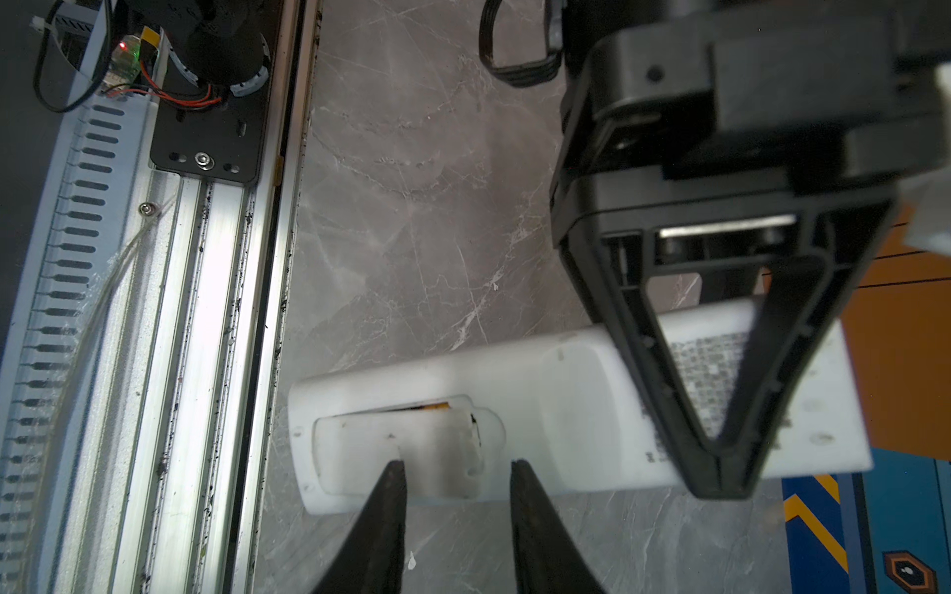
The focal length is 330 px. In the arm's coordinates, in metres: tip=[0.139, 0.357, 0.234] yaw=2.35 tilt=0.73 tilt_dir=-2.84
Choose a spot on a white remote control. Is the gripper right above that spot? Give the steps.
White remote control: pixel (519, 380)
Going straight down, the gripper lands at: (443, 461)
Offset right in the image: about 0.021 m
Offset up in the image: about 0.024 m
Image right, in the arm's axes = (cos(yaw), sin(yaw)) = (cos(2.35), sin(2.35)) = (-0.703, 0.711)
Image up, in the arm's axes = (-sin(yaw), cos(yaw)) = (-0.711, -0.703)
Move = offset right * image right + offset up * image up = 0.021 * (-0.703, 0.711) + 0.024 * (-0.711, -0.703) = (-0.032, -0.002) m
Target = tip + move = (0.139, 0.357) + (-0.032, -0.002) = (0.107, 0.355) m
Distance to move = sqrt((-0.032)^2 + (-0.002)^2) = 0.032 m
Lined up (within 0.02 m)? 0.032 >= 0.02, so no
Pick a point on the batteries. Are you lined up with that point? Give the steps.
Batteries: pixel (437, 407)
Going straight down, the gripper lands at: (443, 461)
Offset right in the image: about -0.002 m
Offset up in the image: about 0.016 m
Image right, in the arm's axes = (cos(yaw), sin(yaw)) = (cos(2.35), sin(2.35)) = (-0.703, 0.711)
Image up, in the arm's axes = (-sin(yaw), cos(yaw)) = (-0.711, -0.703)
Move = offset right * image right + offset up * image up = -0.002 * (-0.703, 0.711) + 0.016 * (-0.711, -0.703) = (-0.010, -0.013) m
Target = tip + move = (0.139, 0.357) + (-0.010, -0.013) = (0.129, 0.344) m
Distance to move = sqrt((-0.010)^2 + (-0.013)^2) = 0.016 m
Lined up (within 0.02 m)? 0.016 < 0.02, so yes
